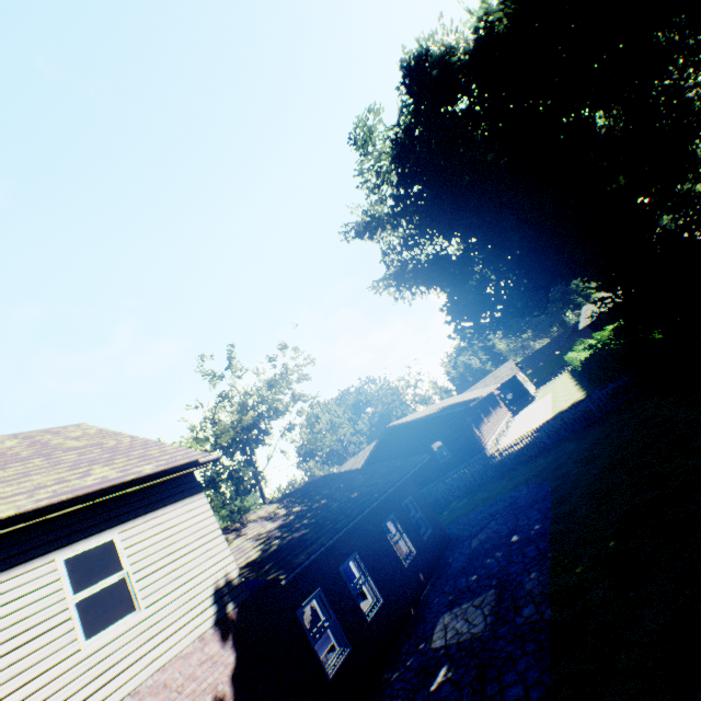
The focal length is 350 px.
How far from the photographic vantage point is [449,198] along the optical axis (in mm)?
26922

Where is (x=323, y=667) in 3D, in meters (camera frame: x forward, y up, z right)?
(8.19, -7.41, -0.63)

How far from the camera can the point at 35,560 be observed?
19.7 feet

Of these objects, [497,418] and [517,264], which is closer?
[517,264]

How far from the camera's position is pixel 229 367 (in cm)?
2605

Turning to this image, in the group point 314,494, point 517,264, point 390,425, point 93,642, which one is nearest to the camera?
point 93,642

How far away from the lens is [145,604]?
6672 mm

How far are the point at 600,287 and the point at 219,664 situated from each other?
93.7 feet

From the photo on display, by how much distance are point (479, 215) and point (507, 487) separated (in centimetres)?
1954

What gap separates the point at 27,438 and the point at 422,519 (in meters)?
14.5

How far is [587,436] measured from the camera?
1708cm

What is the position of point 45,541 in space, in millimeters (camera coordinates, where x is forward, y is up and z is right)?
(6250, -3408, -5439)

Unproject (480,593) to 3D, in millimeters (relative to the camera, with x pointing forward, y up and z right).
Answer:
(9727, -6733, 3602)

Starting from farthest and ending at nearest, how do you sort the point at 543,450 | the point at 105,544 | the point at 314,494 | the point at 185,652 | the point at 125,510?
the point at 543,450, the point at 314,494, the point at 105,544, the point at 125,510, the point at 185,652

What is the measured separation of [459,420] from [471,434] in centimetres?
141

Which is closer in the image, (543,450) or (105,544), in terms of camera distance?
(105,544)

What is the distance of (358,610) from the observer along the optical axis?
9906 millimetres

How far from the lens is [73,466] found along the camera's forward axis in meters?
8.39

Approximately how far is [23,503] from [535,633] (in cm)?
1002

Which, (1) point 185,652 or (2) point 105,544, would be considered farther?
(2) point 105,544

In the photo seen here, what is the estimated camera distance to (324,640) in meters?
13.9

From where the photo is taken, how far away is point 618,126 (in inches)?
1077

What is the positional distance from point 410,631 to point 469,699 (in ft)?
13.9
